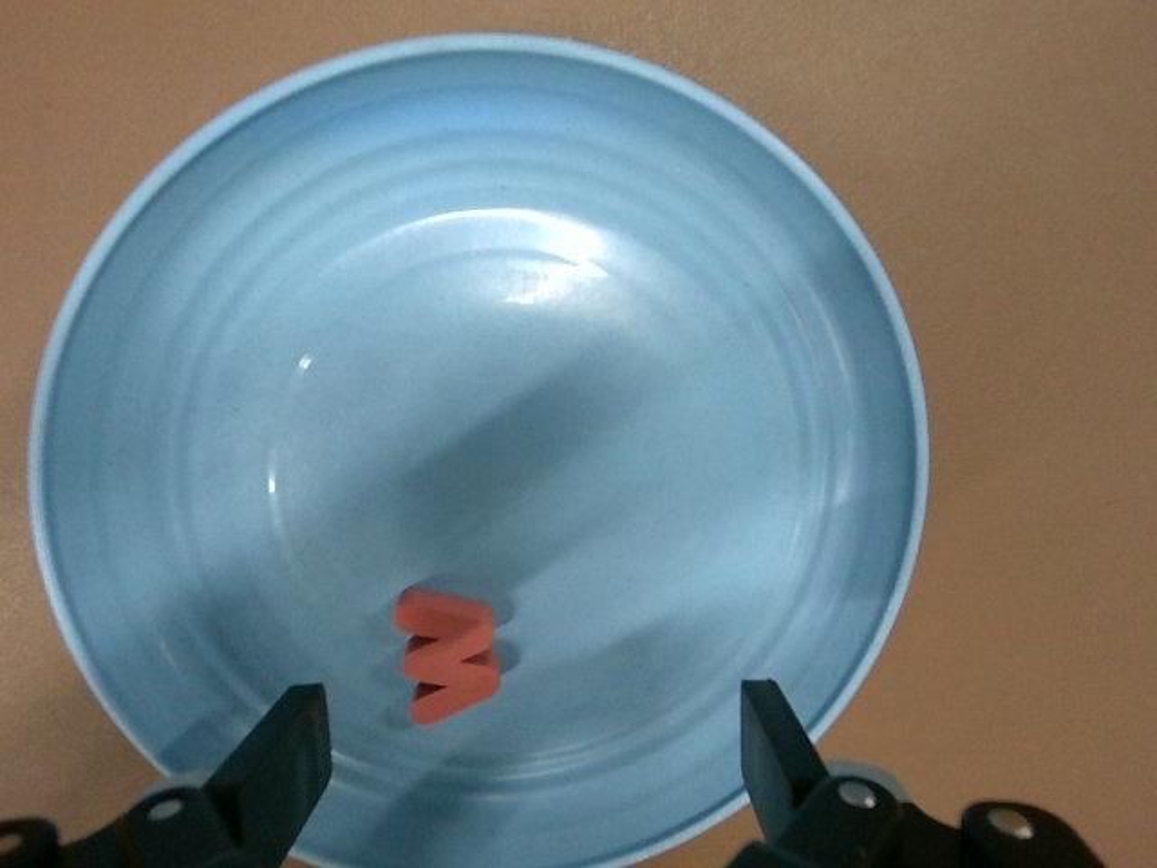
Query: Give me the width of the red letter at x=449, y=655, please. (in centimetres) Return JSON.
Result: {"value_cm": 2.2}
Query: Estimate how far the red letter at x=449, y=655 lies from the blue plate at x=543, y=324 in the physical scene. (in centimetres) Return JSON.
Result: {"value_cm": 8.6}
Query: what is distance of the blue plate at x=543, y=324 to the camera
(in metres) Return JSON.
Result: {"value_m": 0.168}
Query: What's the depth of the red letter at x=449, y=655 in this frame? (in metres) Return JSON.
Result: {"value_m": 0.177}
